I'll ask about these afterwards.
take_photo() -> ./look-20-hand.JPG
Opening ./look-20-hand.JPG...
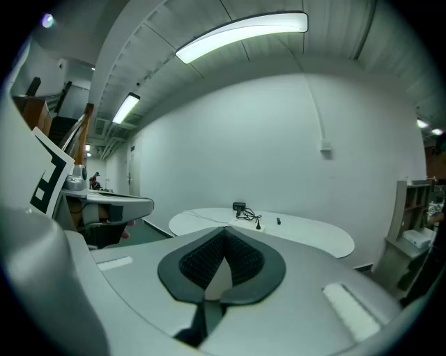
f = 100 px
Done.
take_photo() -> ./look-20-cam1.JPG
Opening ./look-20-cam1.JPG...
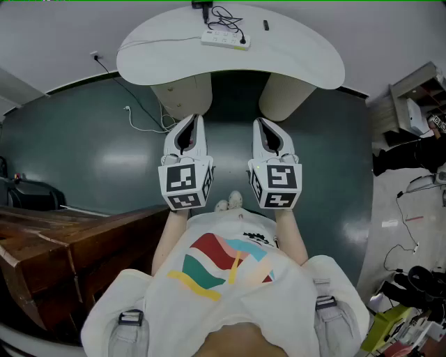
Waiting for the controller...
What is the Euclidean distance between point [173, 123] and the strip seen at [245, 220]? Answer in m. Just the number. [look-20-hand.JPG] 1.721
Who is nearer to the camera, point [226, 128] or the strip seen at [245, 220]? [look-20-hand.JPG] strip seen at [245, 220]
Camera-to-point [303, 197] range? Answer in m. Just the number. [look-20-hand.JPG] 0.735
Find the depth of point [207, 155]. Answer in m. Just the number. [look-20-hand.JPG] 1.167
